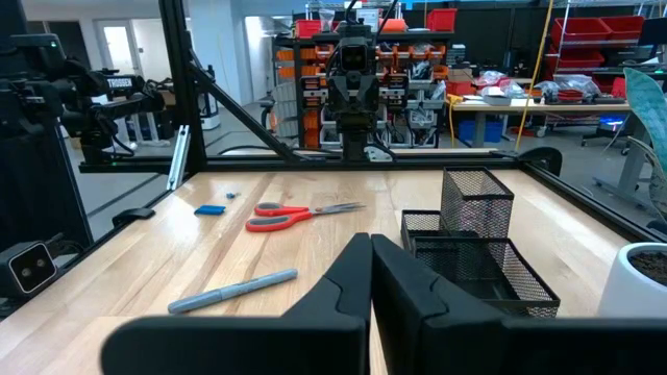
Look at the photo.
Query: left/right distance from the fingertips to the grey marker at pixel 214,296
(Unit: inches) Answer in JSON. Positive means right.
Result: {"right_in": -5}
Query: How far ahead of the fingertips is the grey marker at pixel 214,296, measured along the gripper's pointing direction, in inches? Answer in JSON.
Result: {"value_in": 8}
